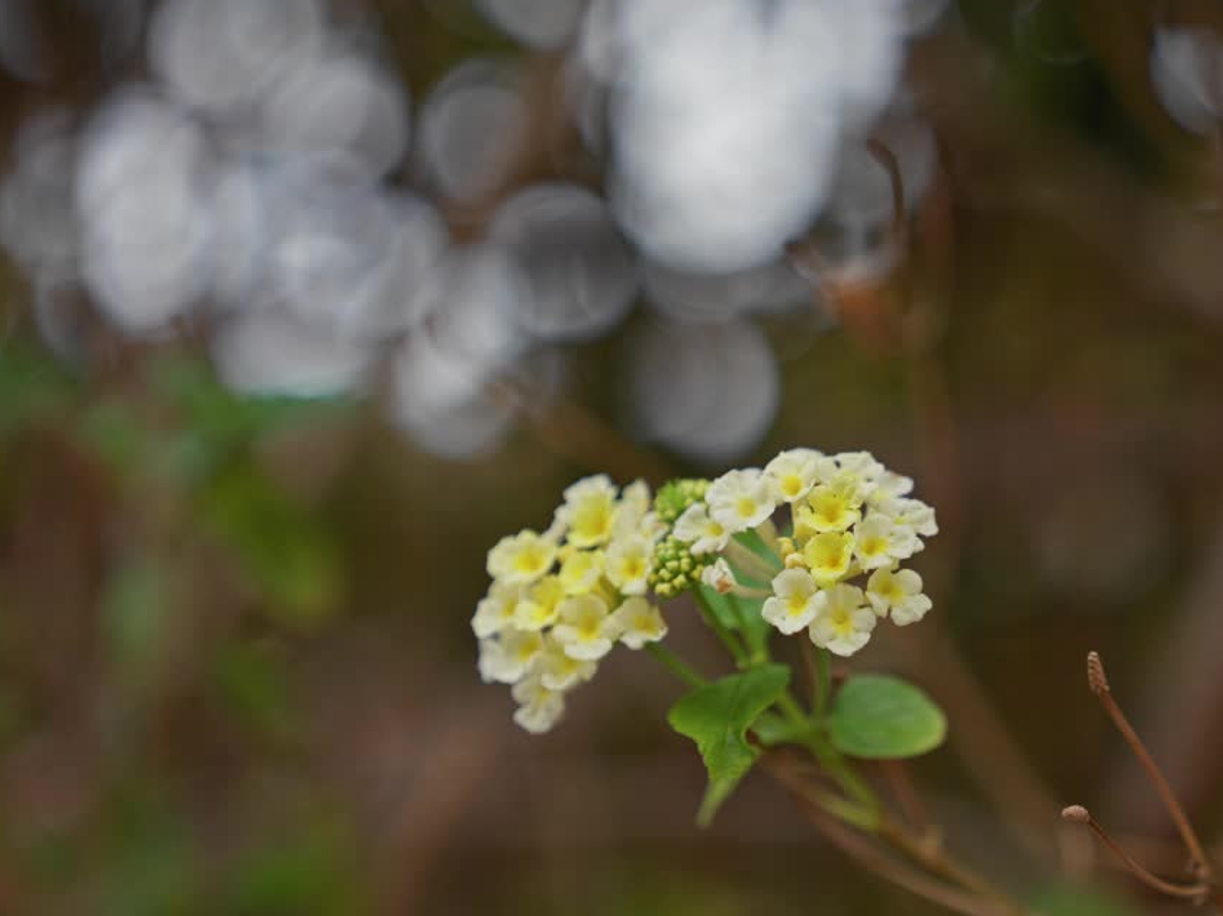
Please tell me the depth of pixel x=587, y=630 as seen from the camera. about 208 mm
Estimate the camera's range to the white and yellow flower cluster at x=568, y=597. about 210 mm
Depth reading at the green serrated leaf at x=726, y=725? about 197 mm
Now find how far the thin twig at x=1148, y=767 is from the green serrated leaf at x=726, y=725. about 49 mm
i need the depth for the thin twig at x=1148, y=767 about 203 mm
